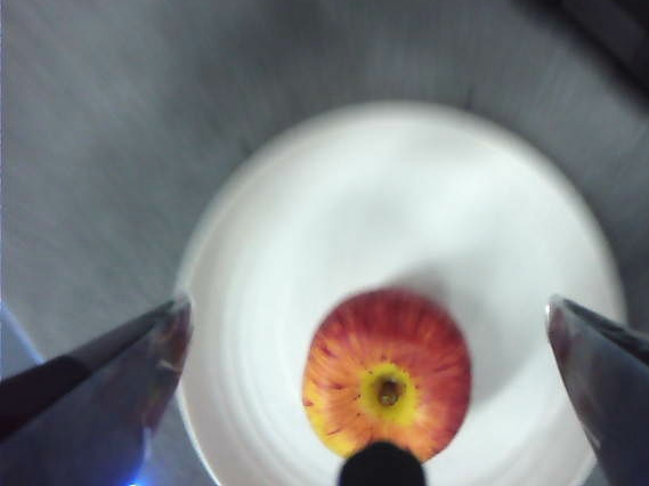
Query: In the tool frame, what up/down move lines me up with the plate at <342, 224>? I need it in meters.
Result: 0.025 down
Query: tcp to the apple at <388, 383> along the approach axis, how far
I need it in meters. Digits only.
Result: 0.036
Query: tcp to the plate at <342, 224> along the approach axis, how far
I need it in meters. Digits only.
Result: 0.117
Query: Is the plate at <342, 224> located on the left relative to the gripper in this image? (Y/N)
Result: Y
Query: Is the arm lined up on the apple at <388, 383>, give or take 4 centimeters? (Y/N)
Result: N
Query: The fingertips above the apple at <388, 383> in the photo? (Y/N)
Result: Y
